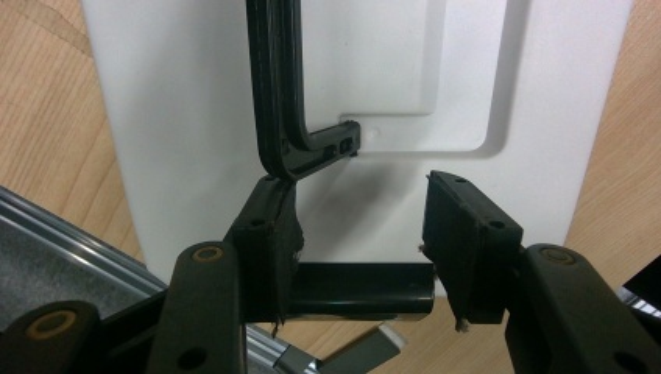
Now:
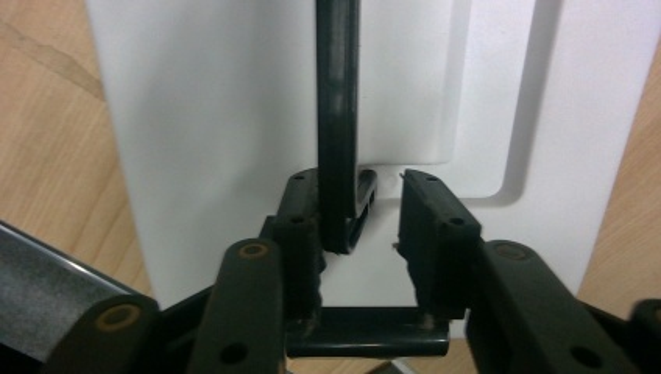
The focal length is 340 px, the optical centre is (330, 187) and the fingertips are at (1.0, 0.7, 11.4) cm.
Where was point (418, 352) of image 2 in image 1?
[403, 307]
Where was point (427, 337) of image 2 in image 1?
[414, 294]
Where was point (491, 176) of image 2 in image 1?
[475, 130]
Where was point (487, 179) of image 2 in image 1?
[470, 132]
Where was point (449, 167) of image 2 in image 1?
[432, 118]
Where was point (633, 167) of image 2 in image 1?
[617, 127]
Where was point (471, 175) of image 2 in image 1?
[454, 126]
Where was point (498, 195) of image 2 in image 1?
[481, 148]
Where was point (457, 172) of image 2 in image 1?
[440, 121]
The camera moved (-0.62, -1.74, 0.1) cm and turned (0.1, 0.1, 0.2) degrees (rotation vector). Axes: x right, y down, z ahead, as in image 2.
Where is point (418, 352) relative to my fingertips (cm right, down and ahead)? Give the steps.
In image 1: (403, 307)
Lens distortion: small
Corrected for the turn = (403, 307) rotated by (-0.1, -0.1, -0.2) degrees = (403, 307)
Shift in y = 307 - 352 = -45 px
Pixels from centre = 307 - 187 = 120 px
Depth = (focal length · move down - pixels from centre · move ahead) / shift = (340 · (-1.74) - 120 · 0.1) / (-45) = (-591.6 - 12) / (-45) = -603.6 / (-45) = 13.4 cm
Right of the camera = (x - centre x) · depth / focal length = (418 - 330) · 13.4 / 340 = 3.5 cm
Down from the camera = (y - centre y) · depth / focal length = (352 - 187) · 13.4 / 340 = 6.5 cm
From the fingertips = (right, down, depth) - fingertips = (3.5, 6.5, 13.4) - (1.0, 0.7, 11.4) = (2.5, 5.8, 2.0) cm
Is that point where the fingertips would close? no
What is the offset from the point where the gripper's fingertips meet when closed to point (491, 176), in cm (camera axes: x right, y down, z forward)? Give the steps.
In image 1: (475, 130)
Lens distortion: small
Corrected for the turn = (475, 130) rotated by (-0.1, -0.1, -0.2) degrees = (474, 130)
Shift in y = 130 - 176 = -46 px
Pixels from centre = 130 - 187 = -57 px
Depth = (focal length · move down - pixels from centre · move ahead) / shift = (340 · (-1.74) - (-57) · 0.1) / (-46) = (-591.6 - (-5.7)) / (-46) = -585.9 / (-46) = 12.7 cm
Right of the camera = (x - centre x) · depth / focal length = (491 - 330) · 12.7 / 340 = 6.0 cm
Down from the camera = (y - centre y) · depth / focal length = (176 - 187) · 12.7 / 340 = -0.4 cm
From the fingertips = (right, down, depth) - fingertips = (6.0, -0.4, 12.7) - (1.0, 0.7, 11.4) = (5.0, -1.1, 1.3) cm
Is that point where the fingertips would close? no
